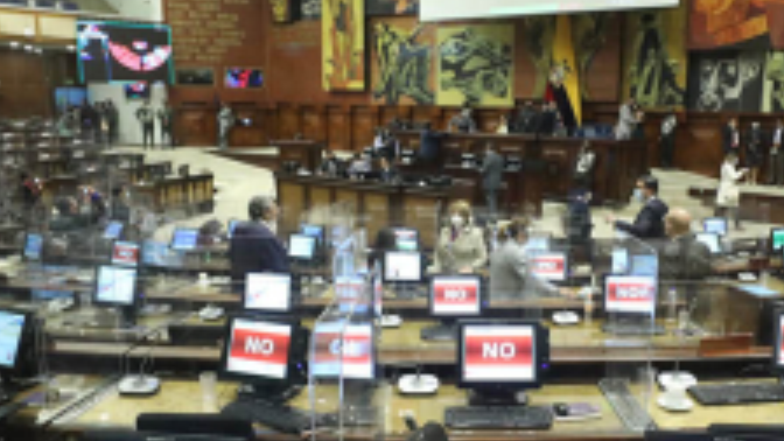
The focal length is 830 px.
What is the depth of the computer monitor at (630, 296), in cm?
551.6
